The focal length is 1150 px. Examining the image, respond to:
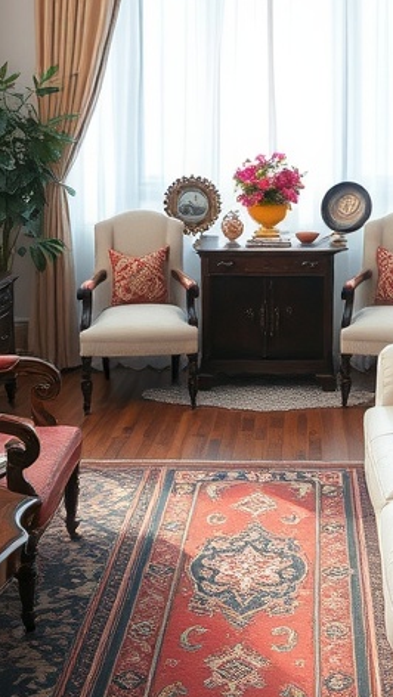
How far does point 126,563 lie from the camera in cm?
423

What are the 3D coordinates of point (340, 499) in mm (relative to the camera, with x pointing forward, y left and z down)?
(4793, -593, 615)

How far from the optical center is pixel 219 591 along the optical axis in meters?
3.98

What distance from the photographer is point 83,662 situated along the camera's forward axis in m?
3.57

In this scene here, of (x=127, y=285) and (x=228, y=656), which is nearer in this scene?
(x=228, y=656)

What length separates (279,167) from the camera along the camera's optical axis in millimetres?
6453

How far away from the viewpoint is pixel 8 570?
3264 mm

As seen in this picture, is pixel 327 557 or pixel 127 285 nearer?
pixel 327 557

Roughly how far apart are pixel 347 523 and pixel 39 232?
2.81m

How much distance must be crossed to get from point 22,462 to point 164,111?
3.56m

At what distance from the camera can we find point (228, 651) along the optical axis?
11.8 feet

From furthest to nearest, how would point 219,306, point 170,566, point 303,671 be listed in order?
point 219,306, point 170,566, point 303,671

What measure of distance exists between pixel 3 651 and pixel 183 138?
3.76 metres

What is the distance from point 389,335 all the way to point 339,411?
0.50 m

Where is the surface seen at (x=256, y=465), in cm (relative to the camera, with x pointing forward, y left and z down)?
(522, -27, 52)

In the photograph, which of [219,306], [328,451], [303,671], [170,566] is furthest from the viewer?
[219,306]

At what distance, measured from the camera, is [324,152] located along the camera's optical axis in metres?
6.64

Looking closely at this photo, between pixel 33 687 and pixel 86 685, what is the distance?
0.49ft

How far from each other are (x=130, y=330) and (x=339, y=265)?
4.75 feet

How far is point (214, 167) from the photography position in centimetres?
672

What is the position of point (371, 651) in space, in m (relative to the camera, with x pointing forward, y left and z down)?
(3.58, -0.53, 0.91)

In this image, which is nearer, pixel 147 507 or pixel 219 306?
pixel 147 507

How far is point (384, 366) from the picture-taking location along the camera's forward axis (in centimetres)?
450
